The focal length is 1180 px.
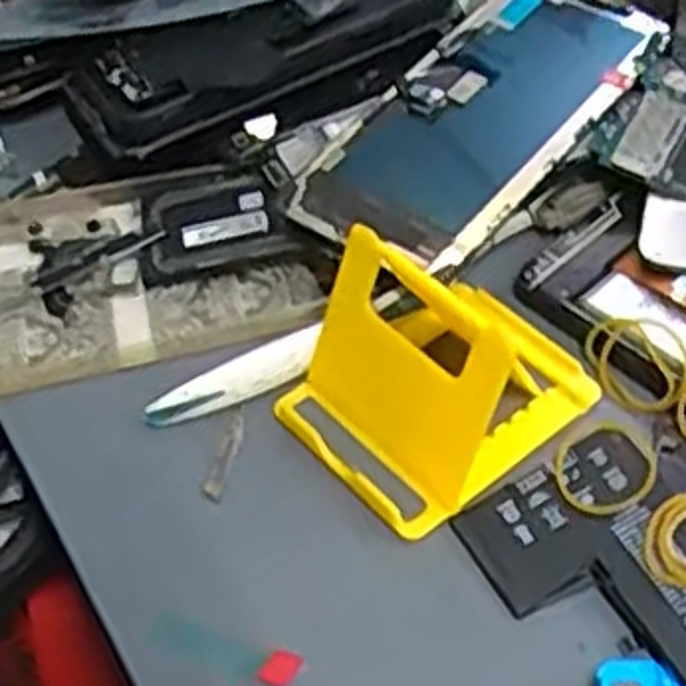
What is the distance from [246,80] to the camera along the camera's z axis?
0.45m

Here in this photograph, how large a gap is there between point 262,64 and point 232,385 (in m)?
0.14

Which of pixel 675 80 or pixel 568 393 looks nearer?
pixel 568 393

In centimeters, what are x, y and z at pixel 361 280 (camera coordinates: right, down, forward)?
(0.6, -1.9, 35.7)

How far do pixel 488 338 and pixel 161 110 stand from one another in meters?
0.18

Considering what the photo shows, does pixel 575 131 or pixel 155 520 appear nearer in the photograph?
pixel 155 520

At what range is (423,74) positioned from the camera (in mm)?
434

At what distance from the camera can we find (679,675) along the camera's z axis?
30.3 cm

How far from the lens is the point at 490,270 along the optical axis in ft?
1.38

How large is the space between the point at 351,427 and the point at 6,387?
0.12m

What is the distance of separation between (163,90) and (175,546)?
178 millimetres

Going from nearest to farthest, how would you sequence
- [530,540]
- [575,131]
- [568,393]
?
[530,540] < [568,393] < [575,131]

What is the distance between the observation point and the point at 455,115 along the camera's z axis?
0.43 metres

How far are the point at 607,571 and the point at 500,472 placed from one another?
0.160 feet

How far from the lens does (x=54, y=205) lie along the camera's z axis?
0.45 m

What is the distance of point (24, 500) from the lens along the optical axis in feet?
2.63

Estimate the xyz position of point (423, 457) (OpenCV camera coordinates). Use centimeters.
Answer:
(2.4, 3.4, 34.9)

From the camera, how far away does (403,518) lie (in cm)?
34.3

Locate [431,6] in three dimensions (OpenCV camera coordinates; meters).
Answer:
(0.034, -0.130, 0.459)

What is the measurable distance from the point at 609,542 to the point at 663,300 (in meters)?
0.09

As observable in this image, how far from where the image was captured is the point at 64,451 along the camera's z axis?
14.92 inches

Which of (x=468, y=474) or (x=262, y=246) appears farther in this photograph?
(x=262, y=246)

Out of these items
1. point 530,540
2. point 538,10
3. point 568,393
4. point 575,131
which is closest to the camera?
point 530,540
